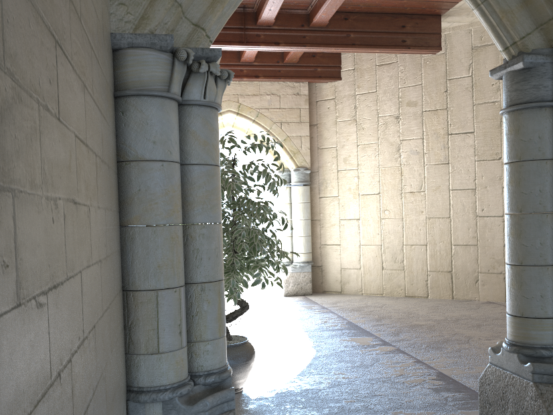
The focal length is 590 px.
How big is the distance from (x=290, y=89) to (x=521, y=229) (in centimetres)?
591

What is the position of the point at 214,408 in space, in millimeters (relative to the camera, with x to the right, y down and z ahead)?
(-233, 755, 2188)

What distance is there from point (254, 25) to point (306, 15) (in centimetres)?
58

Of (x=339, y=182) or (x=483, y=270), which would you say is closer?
(x=483, y=270)

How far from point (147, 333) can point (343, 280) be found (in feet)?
20.5

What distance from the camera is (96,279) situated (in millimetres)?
1423

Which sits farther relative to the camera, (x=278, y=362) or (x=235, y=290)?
(x=278, y=362)

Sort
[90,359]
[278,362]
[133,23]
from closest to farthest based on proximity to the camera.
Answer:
1. [90,359]
2. [133,23]
3. [278,362]

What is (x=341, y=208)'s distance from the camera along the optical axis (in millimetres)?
8209

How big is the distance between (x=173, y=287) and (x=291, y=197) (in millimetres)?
6205

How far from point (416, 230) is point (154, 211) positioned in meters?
5.90

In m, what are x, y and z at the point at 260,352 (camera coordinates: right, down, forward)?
(-0.13, 1.17, 4.71)

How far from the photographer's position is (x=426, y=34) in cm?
685

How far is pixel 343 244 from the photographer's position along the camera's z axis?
26.8 feet

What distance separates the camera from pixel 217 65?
232 cm

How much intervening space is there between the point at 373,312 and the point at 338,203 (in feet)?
7.03

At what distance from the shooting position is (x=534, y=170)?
2.60 metres

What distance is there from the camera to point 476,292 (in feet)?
23.5

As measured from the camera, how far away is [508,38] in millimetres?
2646

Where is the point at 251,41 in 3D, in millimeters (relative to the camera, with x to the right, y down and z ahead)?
(-269, -1776, 6498)

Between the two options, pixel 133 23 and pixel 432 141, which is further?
pixel 432 141

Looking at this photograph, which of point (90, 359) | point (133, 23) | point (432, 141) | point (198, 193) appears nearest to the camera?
point (90, 359)

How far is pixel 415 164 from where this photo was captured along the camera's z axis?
7605mm
